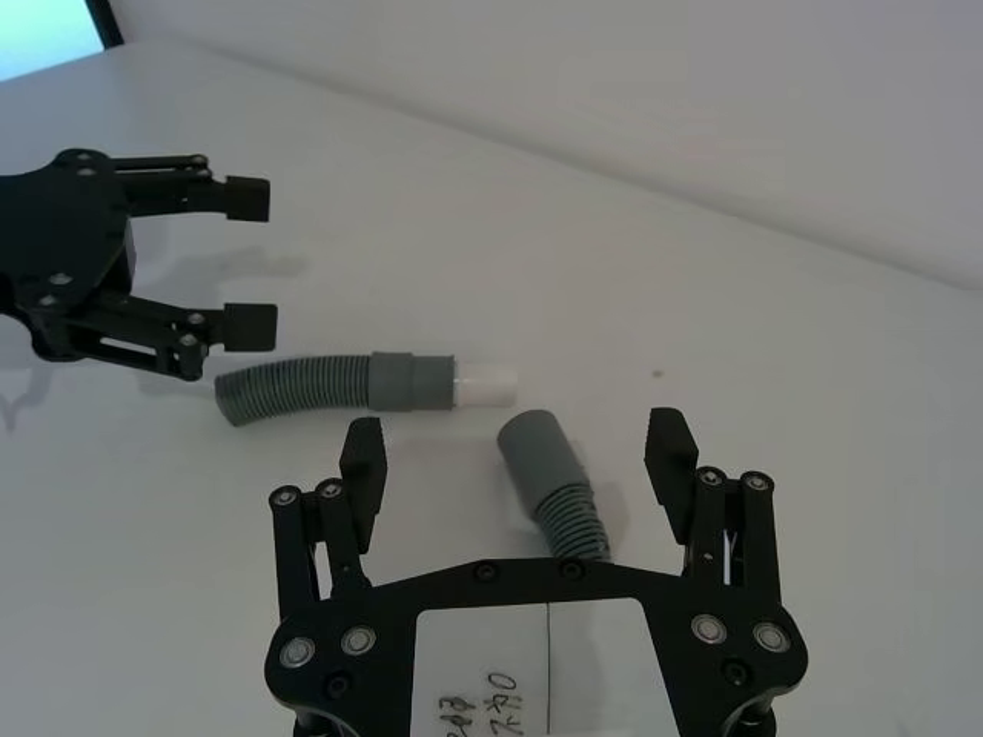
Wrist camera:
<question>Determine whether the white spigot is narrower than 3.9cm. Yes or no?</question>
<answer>yes</answer>
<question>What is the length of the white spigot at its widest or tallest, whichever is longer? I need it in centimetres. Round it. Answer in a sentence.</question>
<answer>The longest measurement of the white spigot is around 3cm.</answer>
